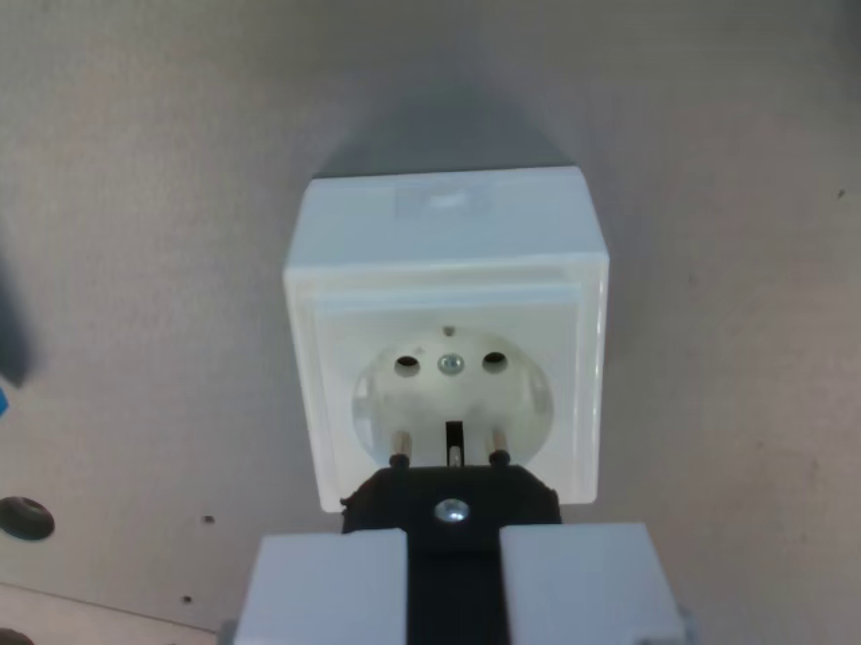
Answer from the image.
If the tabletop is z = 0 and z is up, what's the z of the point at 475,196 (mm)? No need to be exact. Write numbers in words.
Seventeen millimetres.

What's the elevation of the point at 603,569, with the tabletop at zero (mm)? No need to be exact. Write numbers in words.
One hundred seven millimetres.

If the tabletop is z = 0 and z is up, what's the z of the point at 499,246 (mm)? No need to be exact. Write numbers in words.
Forty millimetres.

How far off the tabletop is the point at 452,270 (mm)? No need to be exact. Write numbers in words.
Forty-six millimetres.

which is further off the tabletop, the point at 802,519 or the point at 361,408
The point at 361,408.

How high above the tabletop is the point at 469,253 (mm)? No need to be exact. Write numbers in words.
Forty-two millimetres.

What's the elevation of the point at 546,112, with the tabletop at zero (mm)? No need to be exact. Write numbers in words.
Zero millimetres.

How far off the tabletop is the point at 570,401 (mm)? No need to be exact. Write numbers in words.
Forty-eight millimetres.

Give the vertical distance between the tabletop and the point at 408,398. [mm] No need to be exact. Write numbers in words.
Thirty-four millimetres.

